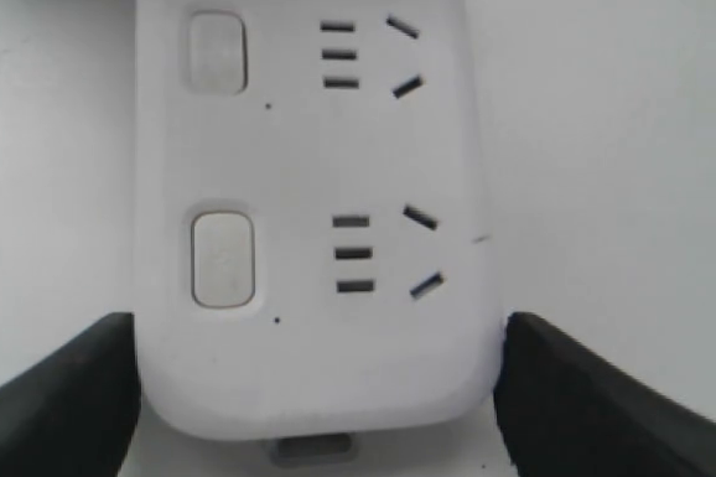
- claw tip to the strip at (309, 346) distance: 0.6 inches
